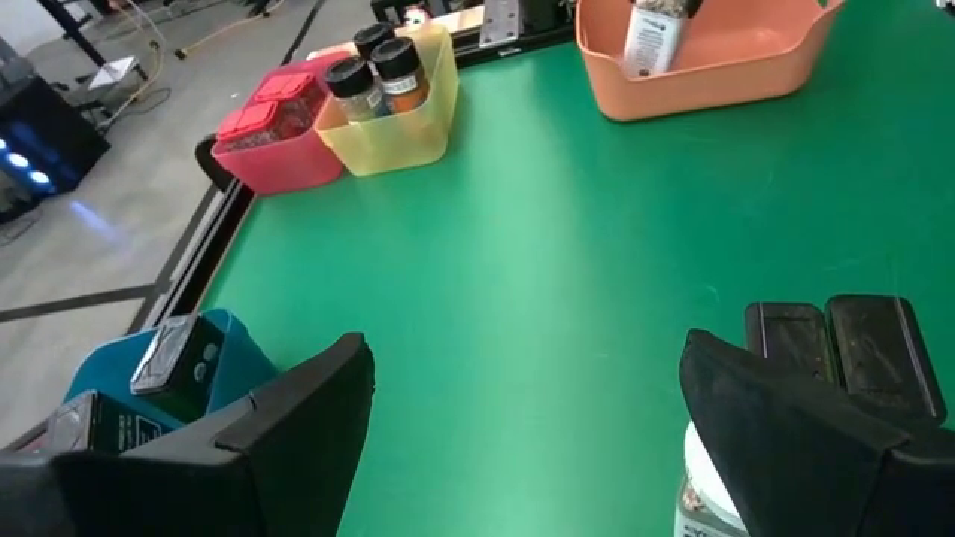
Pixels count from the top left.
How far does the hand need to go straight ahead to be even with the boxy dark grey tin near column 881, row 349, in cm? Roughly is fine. Approximately 8cm
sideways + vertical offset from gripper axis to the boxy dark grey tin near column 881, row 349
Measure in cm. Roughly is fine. Right by 15cm, down by 4cm
